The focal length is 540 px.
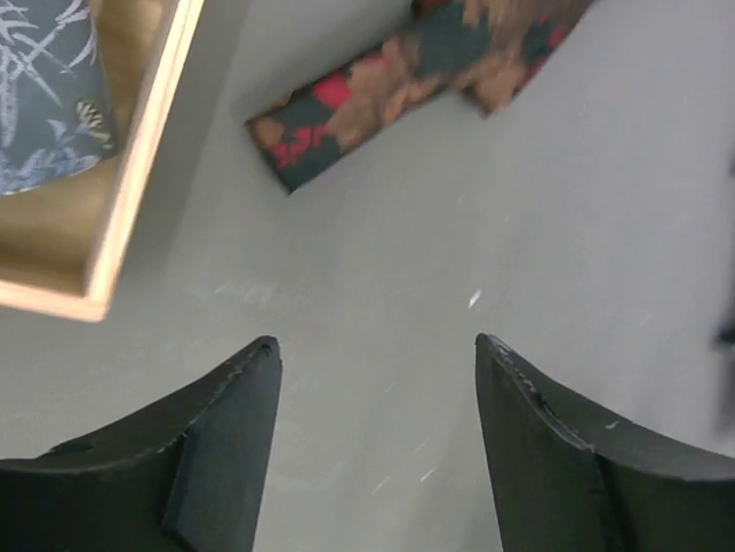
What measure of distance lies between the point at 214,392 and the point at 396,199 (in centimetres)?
18.6

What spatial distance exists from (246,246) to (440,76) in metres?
0.115

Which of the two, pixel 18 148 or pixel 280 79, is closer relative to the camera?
pixel 18 148

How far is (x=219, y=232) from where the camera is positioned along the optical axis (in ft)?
0.760

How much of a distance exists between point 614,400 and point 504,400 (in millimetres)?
332

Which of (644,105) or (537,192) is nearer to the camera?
(537,192)

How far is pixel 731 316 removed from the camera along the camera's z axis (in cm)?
45.6

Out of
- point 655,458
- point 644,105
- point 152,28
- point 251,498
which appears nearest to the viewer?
point 655,458

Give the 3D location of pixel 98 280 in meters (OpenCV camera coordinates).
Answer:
(-0.083, 0.001, 0.167)

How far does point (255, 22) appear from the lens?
8.80 inches

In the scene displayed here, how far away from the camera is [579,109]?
1.067ft

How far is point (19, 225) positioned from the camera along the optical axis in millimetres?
192

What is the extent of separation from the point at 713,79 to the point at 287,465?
15.63 inches

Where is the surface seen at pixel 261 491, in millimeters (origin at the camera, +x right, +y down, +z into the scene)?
(-25, 51, 126)

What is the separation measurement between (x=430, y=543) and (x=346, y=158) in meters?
0.237

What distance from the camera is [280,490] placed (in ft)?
0.884

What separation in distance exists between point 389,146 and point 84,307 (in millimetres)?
157

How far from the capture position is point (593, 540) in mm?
66

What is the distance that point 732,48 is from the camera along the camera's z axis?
39.4 centimetres

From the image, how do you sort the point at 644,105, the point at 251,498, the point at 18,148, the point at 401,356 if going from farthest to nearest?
the point at 644,105 → the point at 401,356 → the point at 18,148 → the point at 251,498

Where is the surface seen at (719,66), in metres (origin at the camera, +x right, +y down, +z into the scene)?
(0.258, -0.153, 0.389)

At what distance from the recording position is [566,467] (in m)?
0.075

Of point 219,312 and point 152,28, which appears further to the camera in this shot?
point 219,312
